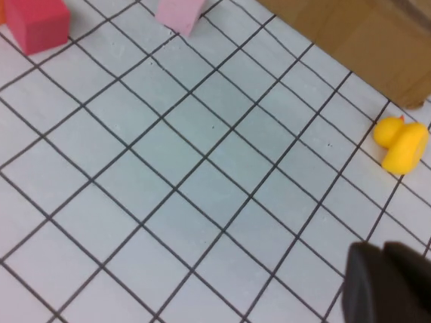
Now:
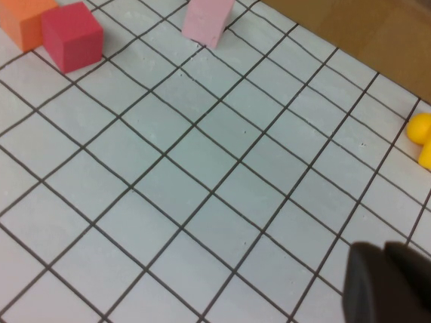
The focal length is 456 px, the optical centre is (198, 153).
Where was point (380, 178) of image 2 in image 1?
[342, 180]
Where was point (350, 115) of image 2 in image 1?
[319, 114]
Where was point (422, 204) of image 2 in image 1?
[382, 207]
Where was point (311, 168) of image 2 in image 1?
[276, 167]
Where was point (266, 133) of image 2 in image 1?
[235, 129]
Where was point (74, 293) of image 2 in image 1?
[26, 290]
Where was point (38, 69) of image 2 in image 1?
[0, 49]
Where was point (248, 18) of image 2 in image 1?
[225, 6]
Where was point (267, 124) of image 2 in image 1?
[236, 120]
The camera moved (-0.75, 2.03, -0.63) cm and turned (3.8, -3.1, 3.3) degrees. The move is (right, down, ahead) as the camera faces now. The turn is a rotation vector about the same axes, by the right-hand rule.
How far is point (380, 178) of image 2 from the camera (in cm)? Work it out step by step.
Match in image 1: (342, 180)
Lens distortion: small
With the camera's turn undone = (342, 180) rotated by (-3.8, 3.1, -3.3) degrees = (373, 202)
Parallax in y = 202 - 178 = 24 px
Pixels from centre = 202 - 153 = 49 px
Depth = (focal length * move down - pixels from centre * move ahead) / parallax = (456 * 2.03 - 49 * (-0.63)) / 24 = (925.68 - (-30.87)) / 24 = 956.55 / 24 = 39.9 cm
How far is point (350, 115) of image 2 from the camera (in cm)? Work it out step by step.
Match in image 1: (319, 114)
Lens distortion: small
With the camera's turn undone = (319, 114) rotated by (-3.8, 3.1, -3.3) degrees = (344, 136)
Parallax in y = 136 - 115 = 21 px
Pixels from centre = 136 - 153 = -17 px
Depth = (focal length * move down - pixels from centre * move ahead) / parallax = (456 * 2.03 - (-17) * (-0.63)) / 21 = (925.68 - 10.71) / 21 = 914.97 / 21 = 43.6 cm
